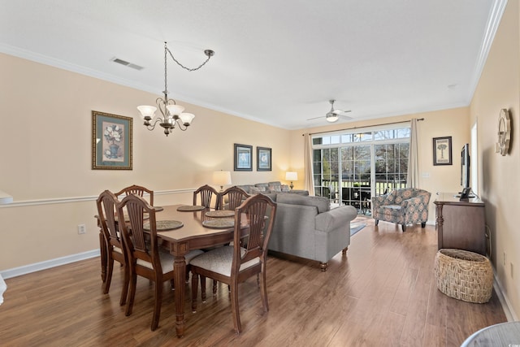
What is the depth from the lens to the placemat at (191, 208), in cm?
317.9
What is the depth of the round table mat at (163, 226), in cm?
222.1
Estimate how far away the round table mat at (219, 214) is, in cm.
276.2
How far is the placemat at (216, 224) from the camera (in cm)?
226.0
